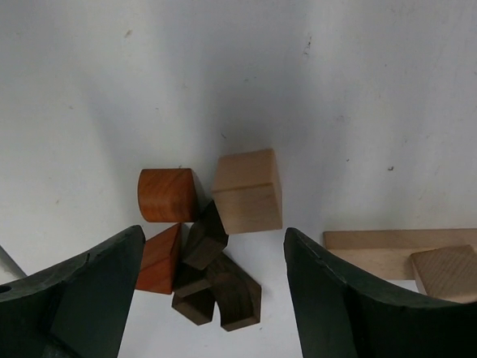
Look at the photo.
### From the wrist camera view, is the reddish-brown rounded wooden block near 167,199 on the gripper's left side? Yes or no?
Yes

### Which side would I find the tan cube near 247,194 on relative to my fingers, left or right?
right

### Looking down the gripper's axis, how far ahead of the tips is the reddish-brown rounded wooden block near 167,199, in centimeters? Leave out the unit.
2.8

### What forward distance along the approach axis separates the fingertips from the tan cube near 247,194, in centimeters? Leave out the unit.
1.2

